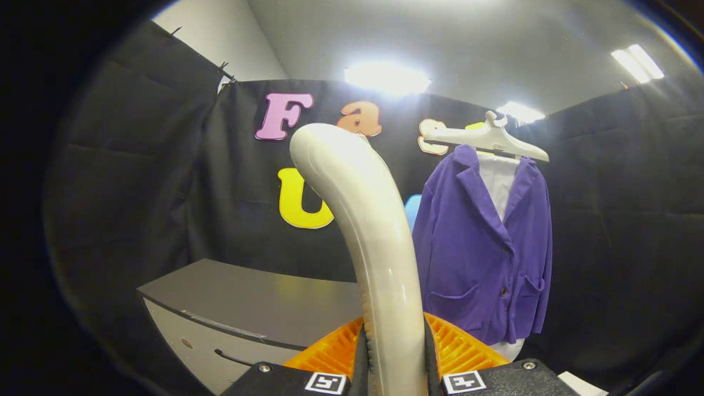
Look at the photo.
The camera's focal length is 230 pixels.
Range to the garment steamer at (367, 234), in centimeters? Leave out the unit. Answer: 10.8
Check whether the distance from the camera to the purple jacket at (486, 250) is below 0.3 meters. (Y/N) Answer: N
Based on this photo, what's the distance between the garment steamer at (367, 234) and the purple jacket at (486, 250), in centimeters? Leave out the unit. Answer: 47.2
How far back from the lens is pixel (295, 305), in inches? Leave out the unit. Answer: 16.0
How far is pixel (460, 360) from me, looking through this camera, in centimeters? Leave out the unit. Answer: 6.7
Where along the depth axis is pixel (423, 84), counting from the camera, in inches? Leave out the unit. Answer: 111.8
